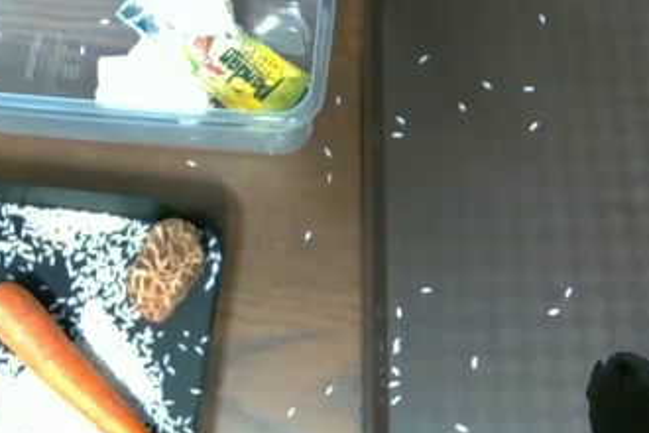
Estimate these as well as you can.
Operator: Project the fingertip-to-black tray seen at <585, 203> vector onto the approach axis: how long is it?
Robot: 28.0 cm
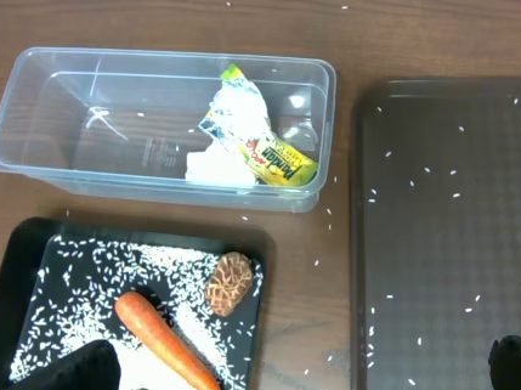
Operator: Project the fingertip-to-black tray seen at <511, 243> vector onto the approach axis: how long is it?
Robot: 27.8 cm
